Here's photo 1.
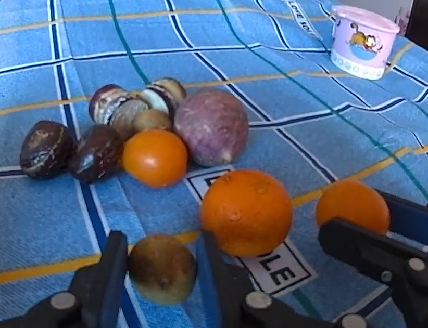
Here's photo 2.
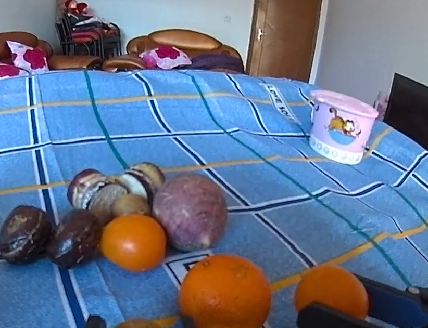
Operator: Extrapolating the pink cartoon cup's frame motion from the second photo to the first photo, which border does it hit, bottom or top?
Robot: Top.
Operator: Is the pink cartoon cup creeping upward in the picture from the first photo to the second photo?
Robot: No.
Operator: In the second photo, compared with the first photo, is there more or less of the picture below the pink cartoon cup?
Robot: Less.
